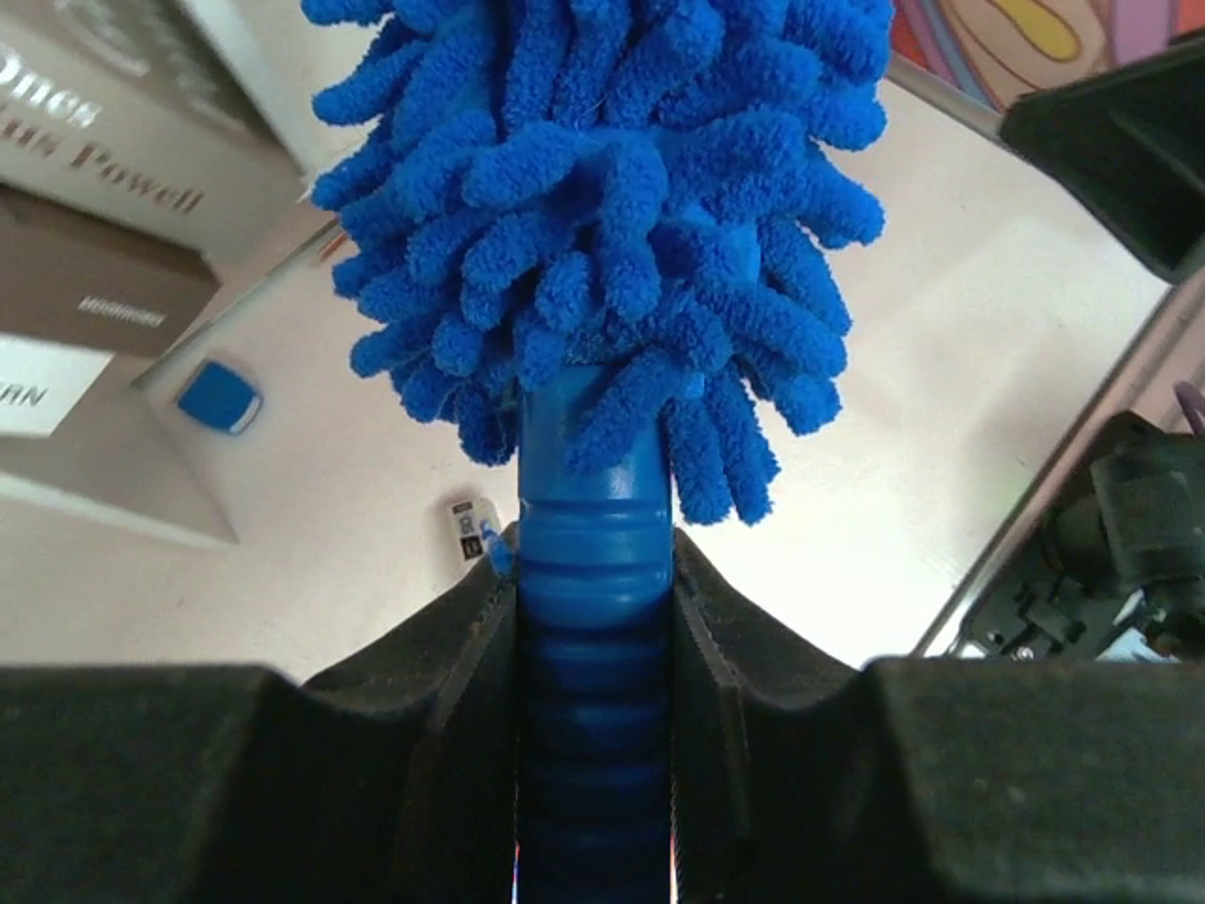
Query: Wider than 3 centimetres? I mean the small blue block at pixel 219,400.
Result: yes
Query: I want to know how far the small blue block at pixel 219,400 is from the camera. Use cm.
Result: 52.2 centimetres
